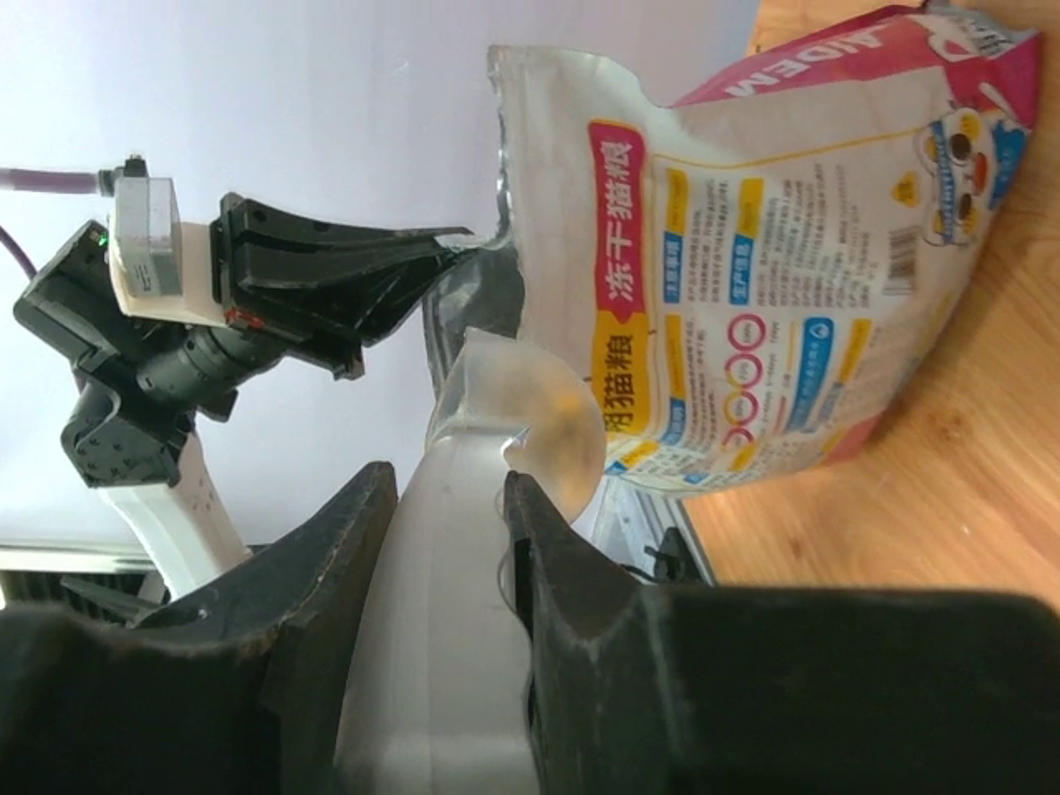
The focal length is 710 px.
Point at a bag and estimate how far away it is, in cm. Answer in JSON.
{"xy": [751, 224], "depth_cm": 30.7}
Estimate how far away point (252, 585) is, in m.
0.085
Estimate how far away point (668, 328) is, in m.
0.321
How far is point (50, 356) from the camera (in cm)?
80.5
